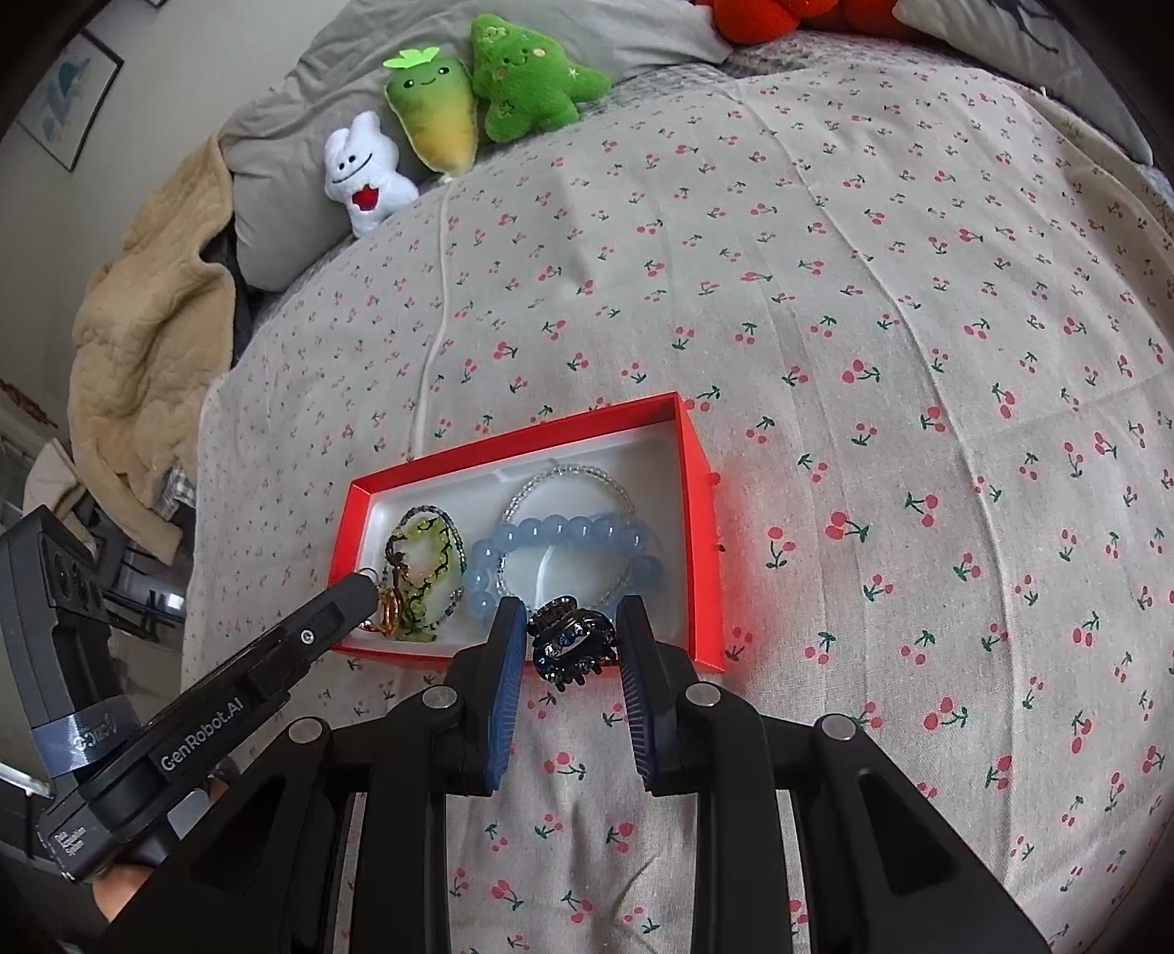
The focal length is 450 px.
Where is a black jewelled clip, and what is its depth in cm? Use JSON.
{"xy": [572, 641], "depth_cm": 12.2}
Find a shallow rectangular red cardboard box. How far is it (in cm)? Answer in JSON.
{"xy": [577, 428], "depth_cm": 17.5}
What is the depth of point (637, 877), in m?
0.129
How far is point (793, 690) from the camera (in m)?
0.138
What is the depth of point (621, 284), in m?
0.259
